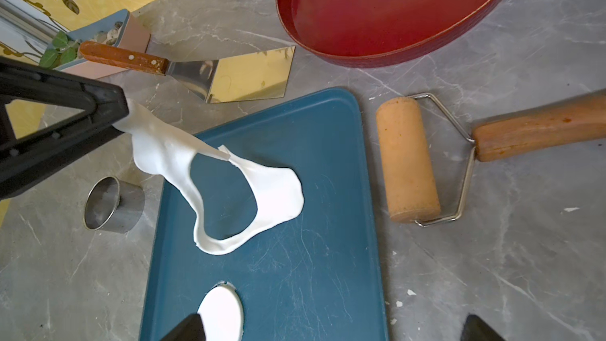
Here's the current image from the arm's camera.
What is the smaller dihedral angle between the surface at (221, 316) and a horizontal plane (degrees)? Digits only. 0
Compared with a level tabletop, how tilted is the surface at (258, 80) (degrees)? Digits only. 1
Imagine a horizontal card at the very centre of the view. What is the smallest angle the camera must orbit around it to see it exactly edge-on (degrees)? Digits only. 56
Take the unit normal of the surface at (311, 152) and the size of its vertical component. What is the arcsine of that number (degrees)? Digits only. 88
